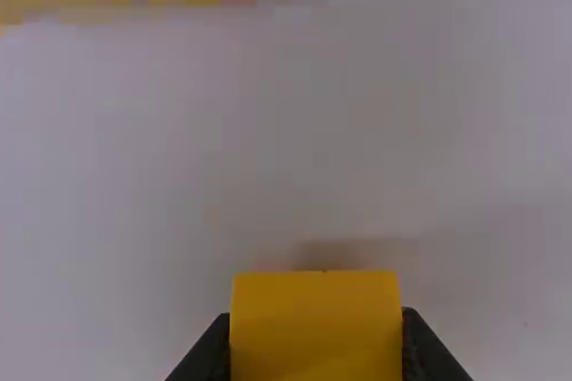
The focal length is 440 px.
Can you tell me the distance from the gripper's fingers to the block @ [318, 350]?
0.016 m
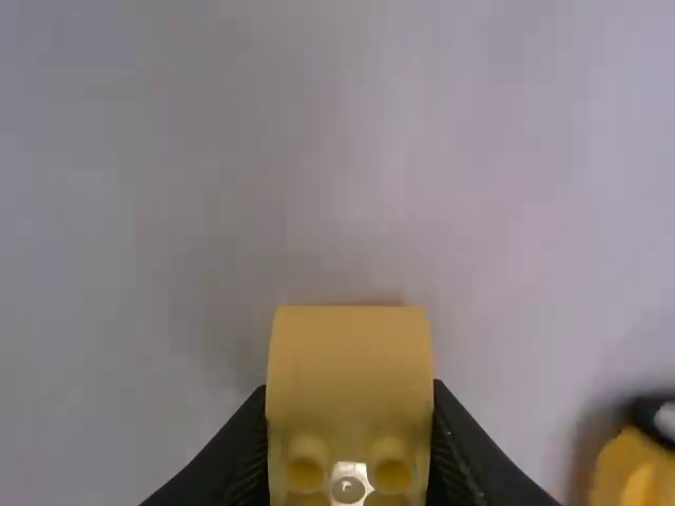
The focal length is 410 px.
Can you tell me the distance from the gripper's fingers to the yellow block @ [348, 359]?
0.022 m
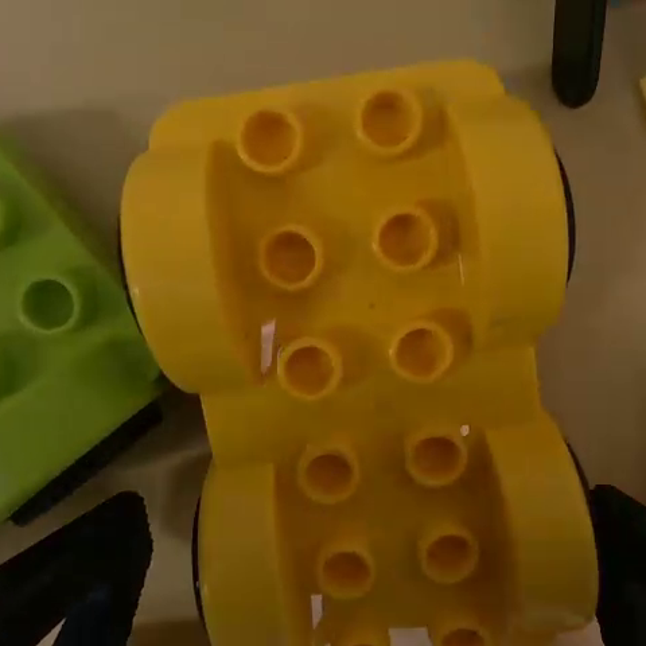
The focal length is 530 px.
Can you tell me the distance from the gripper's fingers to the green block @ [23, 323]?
0.065 m
